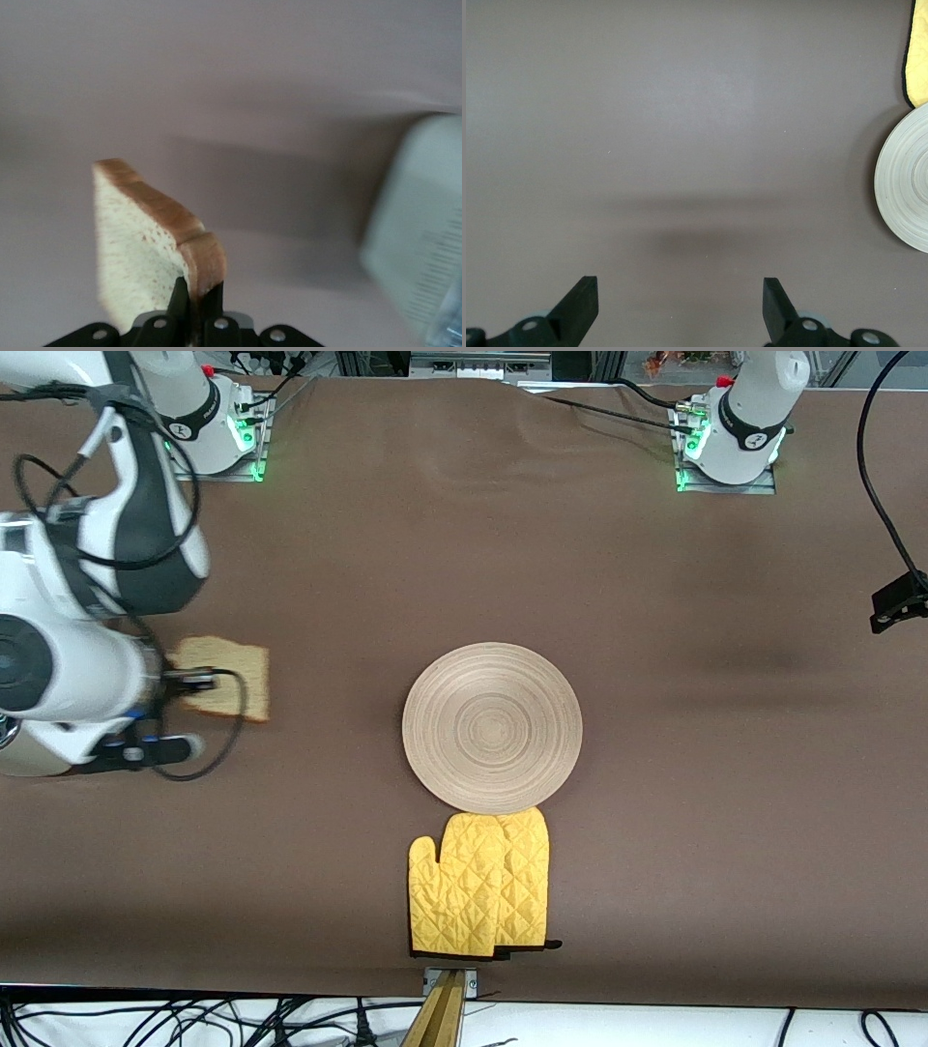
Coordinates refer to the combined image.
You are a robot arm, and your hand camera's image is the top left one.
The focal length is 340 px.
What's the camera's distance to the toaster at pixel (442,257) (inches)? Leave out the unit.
14.0

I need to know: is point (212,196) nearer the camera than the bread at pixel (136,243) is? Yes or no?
no

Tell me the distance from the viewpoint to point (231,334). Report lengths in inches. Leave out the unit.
4.4

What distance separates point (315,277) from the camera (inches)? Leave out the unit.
20.8

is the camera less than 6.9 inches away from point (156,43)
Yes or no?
no

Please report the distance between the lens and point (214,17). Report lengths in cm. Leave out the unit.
36.7

